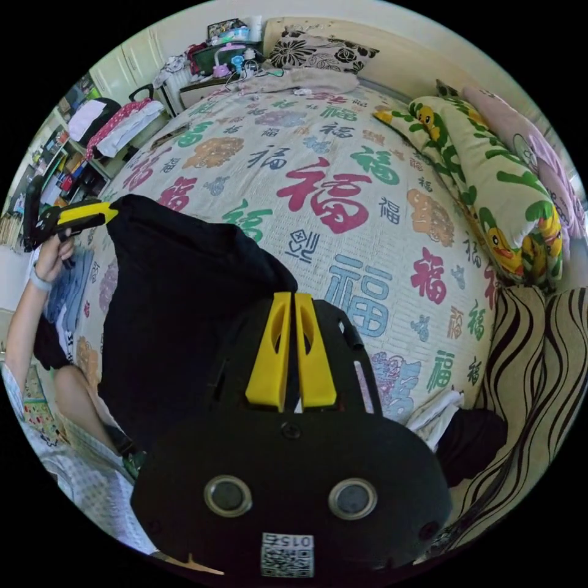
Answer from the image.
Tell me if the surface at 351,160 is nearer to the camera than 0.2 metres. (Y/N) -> N
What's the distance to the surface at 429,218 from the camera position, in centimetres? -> approx. 34.5 centimetres
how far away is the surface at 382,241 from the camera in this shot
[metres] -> approx. 0.321 metres
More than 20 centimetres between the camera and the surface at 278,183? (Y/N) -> Y
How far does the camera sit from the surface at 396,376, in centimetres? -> approx. 27.9 centimetres
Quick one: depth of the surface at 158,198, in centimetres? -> approx. 33.9 centimetres
